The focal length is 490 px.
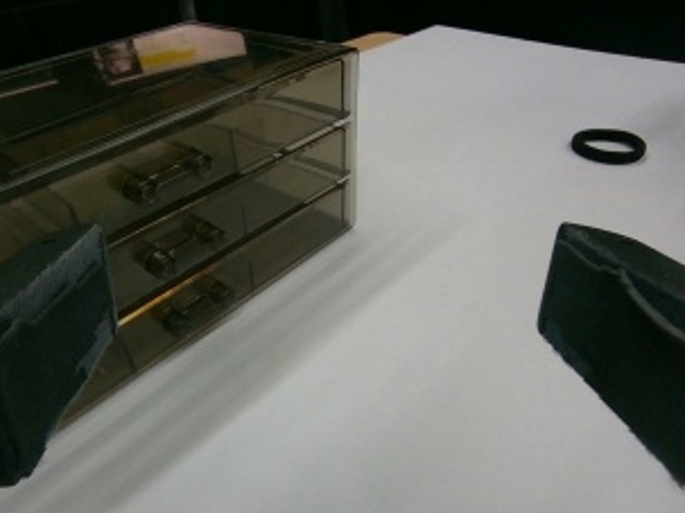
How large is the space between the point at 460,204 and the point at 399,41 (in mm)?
398

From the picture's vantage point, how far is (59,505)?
0.536 ft

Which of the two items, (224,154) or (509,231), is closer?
(224,154)

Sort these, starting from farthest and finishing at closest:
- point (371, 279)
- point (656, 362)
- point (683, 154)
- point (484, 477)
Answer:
point (683, 154), point (371, 279), point (484, 477), point (656, 362)

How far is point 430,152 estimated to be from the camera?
0.385 metres

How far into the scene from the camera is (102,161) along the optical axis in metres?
0.162

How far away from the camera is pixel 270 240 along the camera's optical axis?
245 millimetres

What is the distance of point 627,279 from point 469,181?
0.924 feet

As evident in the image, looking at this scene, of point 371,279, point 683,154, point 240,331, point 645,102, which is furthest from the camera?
point 645,102

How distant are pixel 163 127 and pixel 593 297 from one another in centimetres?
15.0

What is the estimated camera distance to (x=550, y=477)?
178 millimetres

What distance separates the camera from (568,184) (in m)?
0.343

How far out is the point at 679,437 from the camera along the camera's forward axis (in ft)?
0.223

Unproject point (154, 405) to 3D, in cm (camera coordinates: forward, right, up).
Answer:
(19.8, -7.9, -6.3)

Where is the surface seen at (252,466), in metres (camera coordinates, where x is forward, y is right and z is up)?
(0.178, -0.034, -0.078)

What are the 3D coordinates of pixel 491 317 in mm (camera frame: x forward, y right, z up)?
(242, 71, -29)

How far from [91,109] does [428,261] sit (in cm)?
20.6

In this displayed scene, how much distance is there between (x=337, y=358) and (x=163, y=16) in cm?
195.3

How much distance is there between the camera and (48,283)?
0.071 metres

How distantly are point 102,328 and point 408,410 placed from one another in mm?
141

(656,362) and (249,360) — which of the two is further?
(249,360)

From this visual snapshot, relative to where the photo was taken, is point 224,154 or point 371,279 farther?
point 371,279

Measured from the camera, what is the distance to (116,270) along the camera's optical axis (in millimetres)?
180
